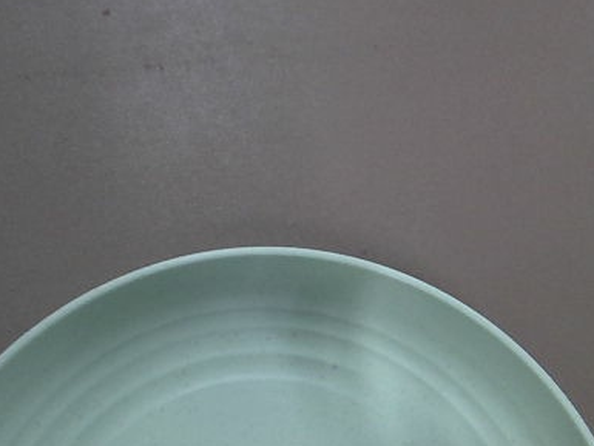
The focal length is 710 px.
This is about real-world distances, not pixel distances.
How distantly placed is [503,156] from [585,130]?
35 mm

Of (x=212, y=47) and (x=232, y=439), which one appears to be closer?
(x=232, y=439)

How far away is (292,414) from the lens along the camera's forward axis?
229 millimetres

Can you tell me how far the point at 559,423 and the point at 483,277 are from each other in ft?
0.19

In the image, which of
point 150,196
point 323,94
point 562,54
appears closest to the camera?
point 150,196

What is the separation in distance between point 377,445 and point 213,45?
0.15 m

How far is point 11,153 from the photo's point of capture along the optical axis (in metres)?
0.24

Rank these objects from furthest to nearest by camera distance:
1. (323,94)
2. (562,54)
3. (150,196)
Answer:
(562,54) → (323,94) → (150,196)

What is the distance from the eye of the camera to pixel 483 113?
0.28 meters

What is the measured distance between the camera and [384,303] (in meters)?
0.23

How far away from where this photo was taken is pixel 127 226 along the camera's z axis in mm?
242

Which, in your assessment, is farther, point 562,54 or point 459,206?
point 562,54

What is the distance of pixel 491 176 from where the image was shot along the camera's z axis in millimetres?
271

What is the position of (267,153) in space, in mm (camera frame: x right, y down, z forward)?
(-11, -25, 258)

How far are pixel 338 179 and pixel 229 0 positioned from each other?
0.256 feet

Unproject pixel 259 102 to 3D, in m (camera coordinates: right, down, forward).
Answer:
(-0.014, -0.043, 0.262)

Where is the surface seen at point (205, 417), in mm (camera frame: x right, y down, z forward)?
(-29, 62, 224)

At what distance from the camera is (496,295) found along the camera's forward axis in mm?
261

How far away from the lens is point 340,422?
0.23 meters

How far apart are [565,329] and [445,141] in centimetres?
8.1

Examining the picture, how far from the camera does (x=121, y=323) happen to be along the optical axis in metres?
0.21

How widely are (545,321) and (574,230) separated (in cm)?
3.7

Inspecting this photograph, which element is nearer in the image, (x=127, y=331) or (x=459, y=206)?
(x=127, y=331)
